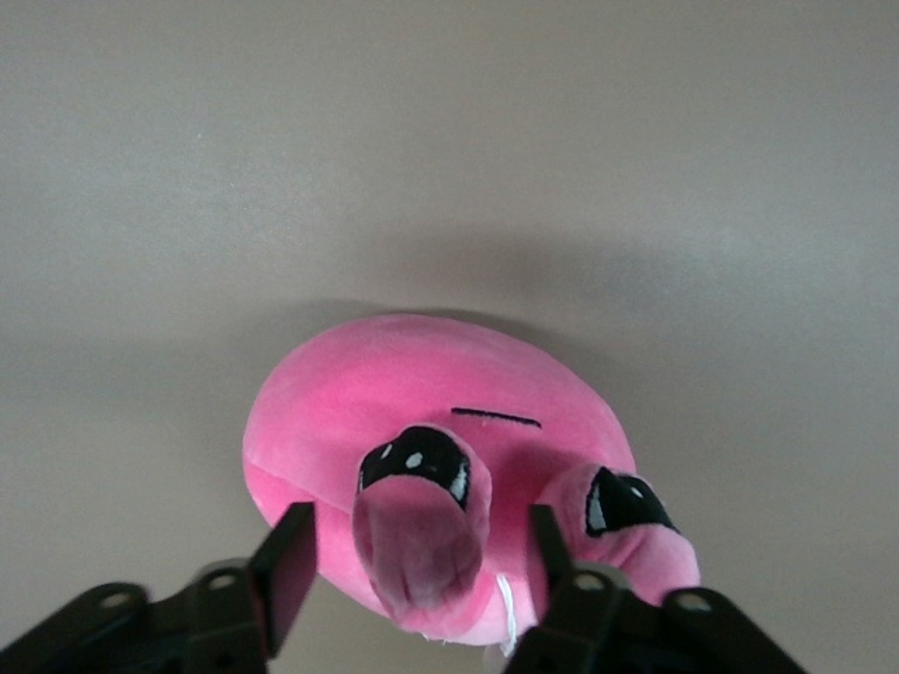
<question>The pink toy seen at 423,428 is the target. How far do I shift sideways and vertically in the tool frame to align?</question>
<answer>right by 1 millimeter, then up by 34 millimeters</answer>
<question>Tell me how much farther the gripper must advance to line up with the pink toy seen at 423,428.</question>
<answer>13 millimeters</answer>
